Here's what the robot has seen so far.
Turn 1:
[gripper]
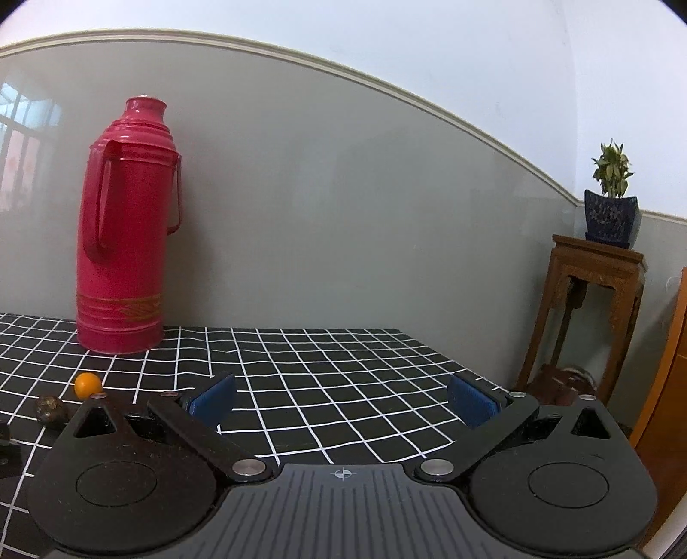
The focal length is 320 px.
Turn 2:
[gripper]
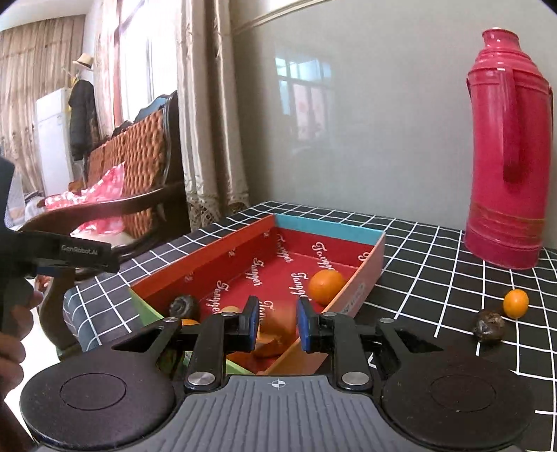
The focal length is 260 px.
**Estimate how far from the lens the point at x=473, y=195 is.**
0.334 m.

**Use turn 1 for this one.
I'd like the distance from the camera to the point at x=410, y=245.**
0.717 m.

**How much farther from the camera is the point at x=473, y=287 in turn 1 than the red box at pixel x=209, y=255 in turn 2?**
0.551 m.

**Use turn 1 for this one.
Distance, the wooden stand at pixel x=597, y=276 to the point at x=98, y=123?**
1.250 m.

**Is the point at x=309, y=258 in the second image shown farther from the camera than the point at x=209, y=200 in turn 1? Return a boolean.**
False

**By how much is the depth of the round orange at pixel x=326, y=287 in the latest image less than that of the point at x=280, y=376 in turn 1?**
0.169 m.

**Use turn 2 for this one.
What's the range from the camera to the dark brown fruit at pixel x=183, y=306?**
0.239 m.

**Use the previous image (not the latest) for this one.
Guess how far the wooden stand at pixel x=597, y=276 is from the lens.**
0.720 m.

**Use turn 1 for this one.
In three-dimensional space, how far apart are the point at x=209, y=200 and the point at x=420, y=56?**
0.637 m.

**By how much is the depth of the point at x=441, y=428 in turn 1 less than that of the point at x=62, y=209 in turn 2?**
0.157 m.

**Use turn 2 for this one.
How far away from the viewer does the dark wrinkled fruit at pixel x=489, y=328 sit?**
0.167 m.

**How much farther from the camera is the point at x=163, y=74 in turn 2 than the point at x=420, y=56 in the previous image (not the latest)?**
0.484 m.

